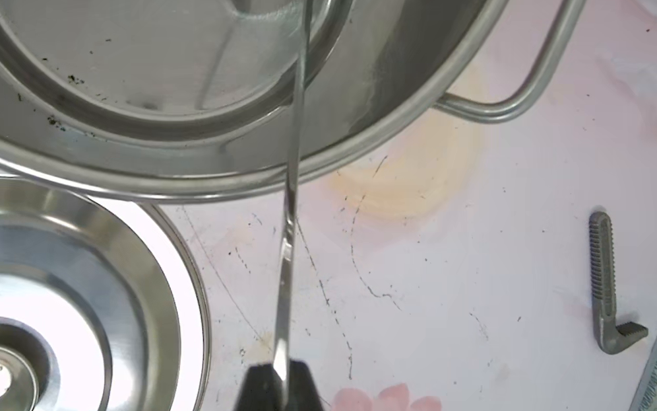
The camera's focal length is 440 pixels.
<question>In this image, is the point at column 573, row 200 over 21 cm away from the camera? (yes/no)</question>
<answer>yes</answer>
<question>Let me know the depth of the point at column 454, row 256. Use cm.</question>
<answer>39.2 cm</answer>
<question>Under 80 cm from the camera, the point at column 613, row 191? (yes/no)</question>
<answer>yes</answer>
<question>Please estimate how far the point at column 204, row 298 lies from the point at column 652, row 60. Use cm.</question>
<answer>44.5 cm</answer>
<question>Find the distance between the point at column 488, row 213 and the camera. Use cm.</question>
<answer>39.7 cm</answer>
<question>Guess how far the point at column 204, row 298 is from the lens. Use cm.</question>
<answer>31.7 cm</answer>
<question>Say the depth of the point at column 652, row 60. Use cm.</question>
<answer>43.6 cm</answer>
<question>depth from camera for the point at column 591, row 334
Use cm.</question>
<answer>46.8 cm</answer>
